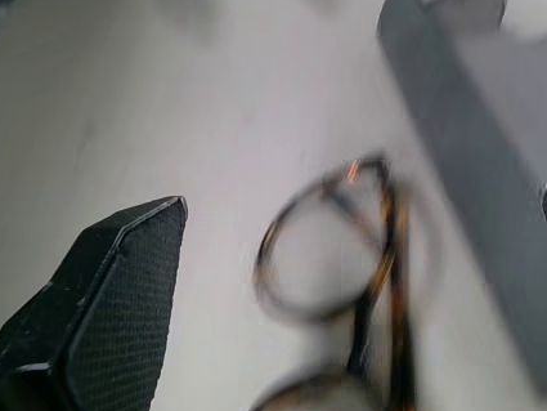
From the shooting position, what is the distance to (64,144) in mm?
211

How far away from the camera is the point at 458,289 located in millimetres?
163

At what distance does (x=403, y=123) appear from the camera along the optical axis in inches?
8.12

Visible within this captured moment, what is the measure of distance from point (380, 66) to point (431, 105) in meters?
0.054

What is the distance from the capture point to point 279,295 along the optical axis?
0.548 feet

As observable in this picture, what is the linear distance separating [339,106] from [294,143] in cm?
2.8

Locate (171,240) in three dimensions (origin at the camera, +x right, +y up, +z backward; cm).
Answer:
(-1.8, -0.6, -9.5)

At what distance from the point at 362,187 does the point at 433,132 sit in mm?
33

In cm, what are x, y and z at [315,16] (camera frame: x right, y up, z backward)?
(2.1, 9.3, -24.8)

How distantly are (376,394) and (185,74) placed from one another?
0.512 feet

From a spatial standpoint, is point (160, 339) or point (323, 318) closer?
point (160, 339)

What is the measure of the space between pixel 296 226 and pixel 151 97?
0.091 meters

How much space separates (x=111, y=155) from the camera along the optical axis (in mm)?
206

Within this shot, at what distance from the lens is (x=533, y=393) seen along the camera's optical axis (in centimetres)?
14.1

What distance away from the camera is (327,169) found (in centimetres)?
19.6

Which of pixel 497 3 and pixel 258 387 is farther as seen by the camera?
pixel 497 3

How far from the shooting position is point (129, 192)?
0.641ft

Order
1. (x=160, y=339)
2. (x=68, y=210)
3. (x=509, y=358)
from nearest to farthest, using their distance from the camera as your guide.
(x=160, y=339) < (x=509, y=358) < (x=68, y=210)

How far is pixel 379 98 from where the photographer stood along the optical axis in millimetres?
215

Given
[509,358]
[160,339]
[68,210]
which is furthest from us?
[68,210]

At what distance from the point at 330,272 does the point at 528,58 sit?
133 mm

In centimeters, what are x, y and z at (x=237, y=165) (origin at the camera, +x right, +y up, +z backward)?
(-1.4, 1.5, -20.0)
